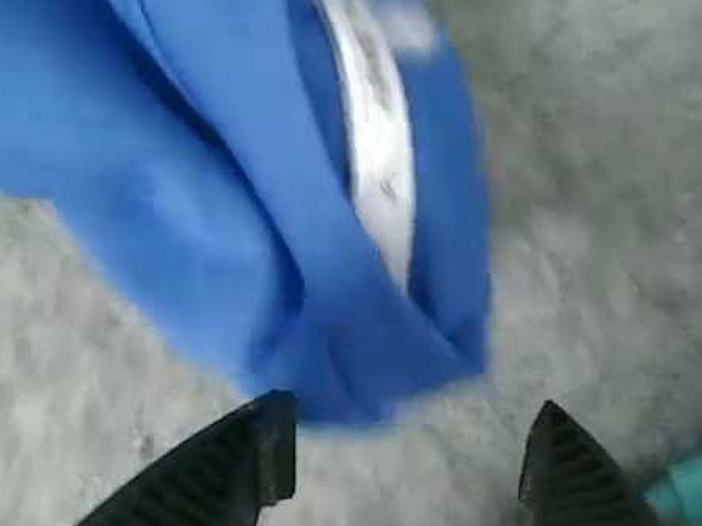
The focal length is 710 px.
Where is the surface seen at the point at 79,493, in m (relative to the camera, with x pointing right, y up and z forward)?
(-0.077, -0.065, 0.198)

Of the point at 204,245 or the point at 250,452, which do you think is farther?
the point at 204,245

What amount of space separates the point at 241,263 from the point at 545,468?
7.4cm

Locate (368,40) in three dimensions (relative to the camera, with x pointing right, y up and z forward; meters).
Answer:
(0.003, 0.043, 0.141)

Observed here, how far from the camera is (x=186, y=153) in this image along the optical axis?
14.4 centimetres

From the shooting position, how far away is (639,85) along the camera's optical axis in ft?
0.497

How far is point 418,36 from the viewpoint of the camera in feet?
0.477

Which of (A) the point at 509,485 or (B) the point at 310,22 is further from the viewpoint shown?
(A) the point at 509,485

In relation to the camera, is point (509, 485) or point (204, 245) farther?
point (509, 485)

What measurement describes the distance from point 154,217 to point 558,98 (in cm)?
8.8

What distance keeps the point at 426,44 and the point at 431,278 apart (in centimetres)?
4.7

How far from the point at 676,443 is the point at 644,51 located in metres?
0.101

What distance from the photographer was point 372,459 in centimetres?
19.2

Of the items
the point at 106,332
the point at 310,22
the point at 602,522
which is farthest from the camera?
the point at 106,332

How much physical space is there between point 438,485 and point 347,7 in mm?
126

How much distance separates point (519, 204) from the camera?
16.2 centimetres

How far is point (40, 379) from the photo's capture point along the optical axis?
18.3 centimetres

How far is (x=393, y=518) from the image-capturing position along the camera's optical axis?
200mm

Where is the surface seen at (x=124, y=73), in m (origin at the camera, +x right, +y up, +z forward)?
(-0.044, 0.037, 0.141)

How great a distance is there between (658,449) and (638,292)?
4.7 centimetres

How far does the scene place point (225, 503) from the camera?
0.101m

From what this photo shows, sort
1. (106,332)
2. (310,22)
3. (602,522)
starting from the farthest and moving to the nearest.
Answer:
(106,332), (310,22), (602,522)

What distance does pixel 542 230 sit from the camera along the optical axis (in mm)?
165
